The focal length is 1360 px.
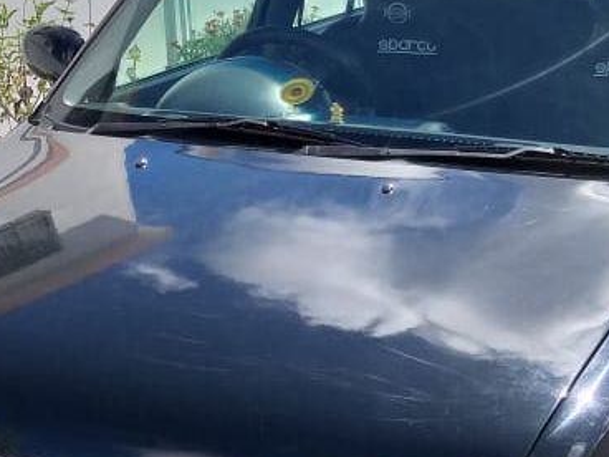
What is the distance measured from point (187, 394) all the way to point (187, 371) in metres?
0.06

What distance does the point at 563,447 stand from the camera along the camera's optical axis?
6.57 ft

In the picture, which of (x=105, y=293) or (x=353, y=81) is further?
(x=353, y=81)

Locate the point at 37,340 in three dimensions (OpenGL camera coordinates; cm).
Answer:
(-44, -19, -225)

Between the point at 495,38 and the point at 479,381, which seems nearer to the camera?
the point at 479,381

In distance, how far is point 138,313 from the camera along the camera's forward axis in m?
2.30

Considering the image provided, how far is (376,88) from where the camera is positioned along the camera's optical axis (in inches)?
123

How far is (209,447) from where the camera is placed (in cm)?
202

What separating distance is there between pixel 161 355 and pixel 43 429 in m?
0.22

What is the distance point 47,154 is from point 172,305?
94 centimetres

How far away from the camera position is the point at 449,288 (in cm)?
235

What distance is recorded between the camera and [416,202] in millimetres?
2666

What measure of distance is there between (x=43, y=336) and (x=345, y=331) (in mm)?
502

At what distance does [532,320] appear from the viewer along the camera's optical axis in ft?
7.40

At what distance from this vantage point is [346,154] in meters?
2.90

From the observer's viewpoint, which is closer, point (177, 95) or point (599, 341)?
point (599, 341)

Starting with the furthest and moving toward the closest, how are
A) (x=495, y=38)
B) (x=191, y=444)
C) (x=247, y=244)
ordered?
(x=495, y=38), (x=247, y=244), (x=191, y=444)

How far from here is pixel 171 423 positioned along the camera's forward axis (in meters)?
2.06

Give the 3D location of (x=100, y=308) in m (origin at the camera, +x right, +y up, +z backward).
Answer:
(-0.35, -0.14, -2.33)

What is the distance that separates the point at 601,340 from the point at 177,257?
0.78 metres

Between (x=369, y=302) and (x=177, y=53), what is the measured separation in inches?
56.6

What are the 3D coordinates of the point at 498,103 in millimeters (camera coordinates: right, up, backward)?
(429, 276, -3006)

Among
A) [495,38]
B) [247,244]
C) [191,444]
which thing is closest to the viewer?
[191,444]
